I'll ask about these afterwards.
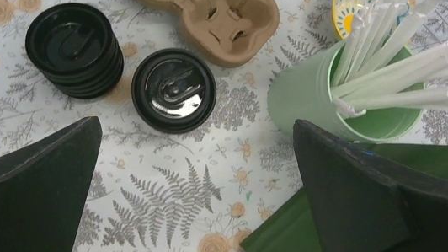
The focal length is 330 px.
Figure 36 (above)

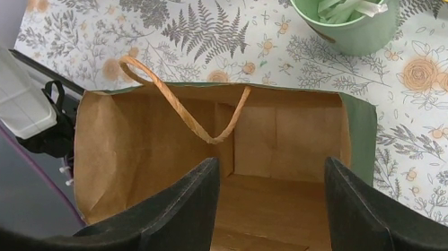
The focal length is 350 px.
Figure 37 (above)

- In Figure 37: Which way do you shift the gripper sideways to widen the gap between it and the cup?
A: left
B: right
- A: left
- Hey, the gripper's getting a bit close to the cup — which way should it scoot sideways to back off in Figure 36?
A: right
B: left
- B: left
